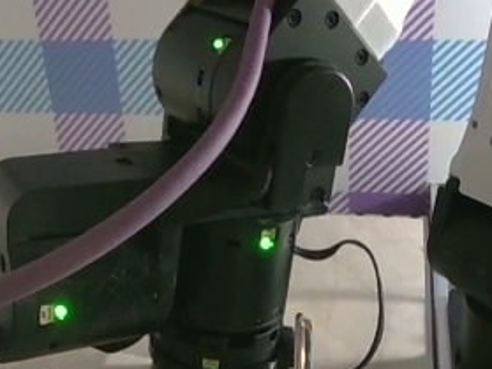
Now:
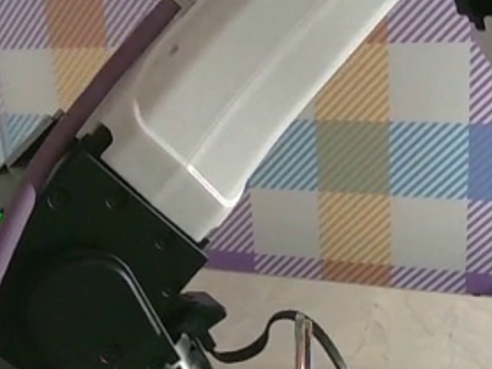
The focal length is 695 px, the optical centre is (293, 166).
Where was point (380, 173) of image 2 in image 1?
hidden
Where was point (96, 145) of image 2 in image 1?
moved
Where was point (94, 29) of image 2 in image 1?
out of view
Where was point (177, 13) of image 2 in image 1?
moved
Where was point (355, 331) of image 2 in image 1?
hidden
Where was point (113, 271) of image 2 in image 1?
moved
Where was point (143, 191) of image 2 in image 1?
moved
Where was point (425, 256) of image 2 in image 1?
hidden
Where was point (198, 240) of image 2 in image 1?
moved
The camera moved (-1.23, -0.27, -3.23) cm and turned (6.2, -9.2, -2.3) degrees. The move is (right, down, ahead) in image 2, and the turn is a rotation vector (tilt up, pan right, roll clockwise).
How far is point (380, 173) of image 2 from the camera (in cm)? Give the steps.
In image 1: hidden, so can't triangulate
Estimated depth ≈ 80.4 cm
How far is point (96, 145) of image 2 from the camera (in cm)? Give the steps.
In image 1: it moved, so can't triangulate
Estimated depth ≈ 21.5 cm
